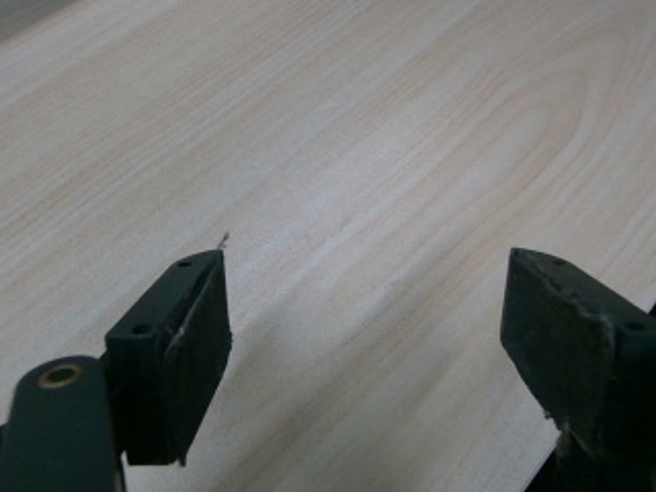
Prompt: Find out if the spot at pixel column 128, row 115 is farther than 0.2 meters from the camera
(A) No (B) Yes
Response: (A) No

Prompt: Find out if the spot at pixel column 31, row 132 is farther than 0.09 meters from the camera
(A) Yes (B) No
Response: (A) Yes

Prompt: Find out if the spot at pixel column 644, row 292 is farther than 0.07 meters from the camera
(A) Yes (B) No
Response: (A) Yes

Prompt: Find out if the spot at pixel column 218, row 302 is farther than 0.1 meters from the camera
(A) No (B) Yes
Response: (A) No

